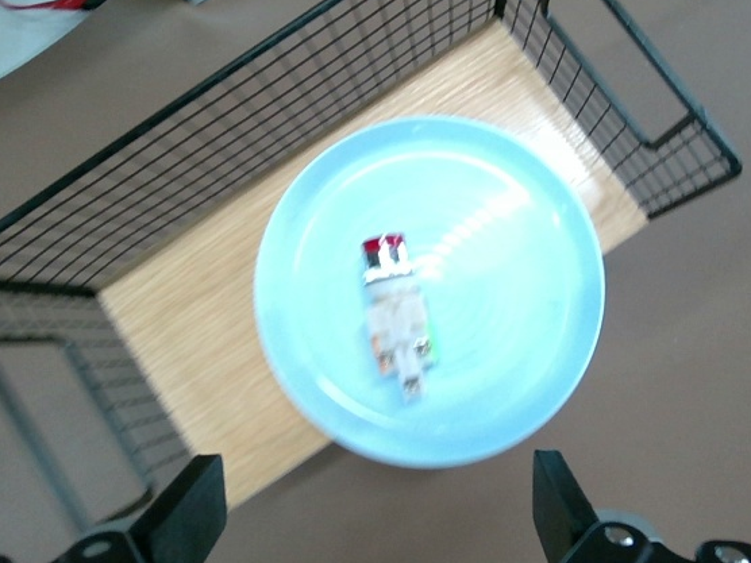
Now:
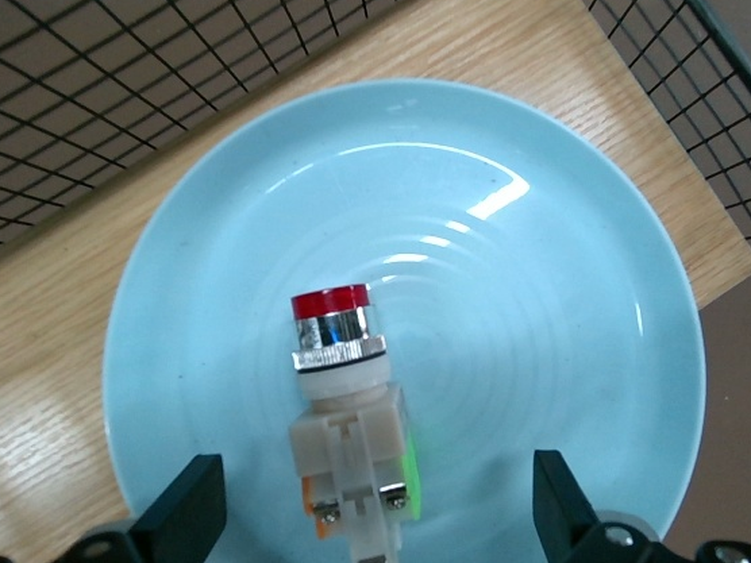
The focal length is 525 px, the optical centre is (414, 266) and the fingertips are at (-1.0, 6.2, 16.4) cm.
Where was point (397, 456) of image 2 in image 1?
[423, 324]
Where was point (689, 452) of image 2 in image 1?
[594, 337]
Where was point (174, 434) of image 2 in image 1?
[295, 325]
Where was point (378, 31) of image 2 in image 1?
[405, 86]
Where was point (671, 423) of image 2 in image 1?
[586, 321]
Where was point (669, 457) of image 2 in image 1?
[583, 340]
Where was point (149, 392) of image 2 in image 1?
[280, 303]
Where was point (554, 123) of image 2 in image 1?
[513, 137]
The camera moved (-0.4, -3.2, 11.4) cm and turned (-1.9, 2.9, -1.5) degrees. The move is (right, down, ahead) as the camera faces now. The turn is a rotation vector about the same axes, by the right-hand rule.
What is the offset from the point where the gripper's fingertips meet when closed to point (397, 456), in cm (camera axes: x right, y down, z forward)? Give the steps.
Same point in image 1: (423, 324)
Lens distortion: small
Corrected for the turn = (423, 324) rotated by (1.9, -2.9, 1.5) degrees = (395, 306)
Shift in y = 306 - 456 = -150 px
Pixels from centre = 306 - 266 = 40 px
Depth = (focal length × move down - pixels from centre × move ahead) / shift = (525 × (-3.2) - 40 × 11.4) / (-150) = (-1680 - 456) / (-150) = -2136 / (-150) = 14.2 cm
Right of the camera = (x - centre x) × depth / focal length = (397 - 414) × 14.2 / 525 = -0.5 cm
Down from the camera = (y - centre y) × depth / focal length = (456 - 266) × 14.2 / 525 = 5.1 cm
Offset = (right, down, depth) - fingertips = (-0.5, 5.1, 14.2) - (-1.0, 6.2, 16.4) = (0.5, -1.1, -2.2) cm
If I closed now, would that point be between the fingertips? maybe
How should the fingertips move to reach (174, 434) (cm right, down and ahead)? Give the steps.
Same point in image 1: (295, 325)
Lens distortion: small
Corrected for the turn = (295, 325) rotated by (1.9, -2.9, 1.5) degrees = (266, 305)
Shift in y = 305 - 434 = -129 px
Pixels from centre = 305 - 266 = 39 px
Depth = (focal length × move down - pixels from centre × move ahead) / shift = (525 × (-3.2) - 39 × 11.4) / (-129) = (-1680 - 444.6) / (-129) = -2124.6 / (-129) = 16.5 cm
Right of the camera = (x - centre x) × depth / focal length = (174 - 414) × 16.5 / 525 = -7.5 cm
Down from the camera = (y - centre y) × depth / focal length = (434 - 266) × 16.5 / 525 = 5.3 cm
Offset = (right, down, depth) - fingertips = (-7.5, 5.3, 16.5) - (-1.0, 6.2, 16.4) = (-6.5, -0.9, 0.1) cm
If I closed now, would that point be between the fingertips? no
